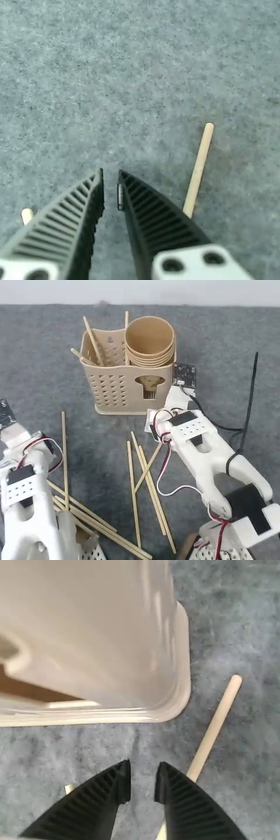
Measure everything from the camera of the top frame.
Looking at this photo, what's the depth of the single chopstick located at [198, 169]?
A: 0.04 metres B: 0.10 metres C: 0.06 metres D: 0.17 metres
D

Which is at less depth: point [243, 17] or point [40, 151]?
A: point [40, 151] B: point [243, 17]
A

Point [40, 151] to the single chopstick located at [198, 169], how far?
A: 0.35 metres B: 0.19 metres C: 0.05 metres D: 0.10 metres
D

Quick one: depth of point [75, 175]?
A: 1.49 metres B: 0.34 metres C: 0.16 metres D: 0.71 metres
C

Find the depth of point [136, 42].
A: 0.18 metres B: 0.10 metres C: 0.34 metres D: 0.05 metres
A

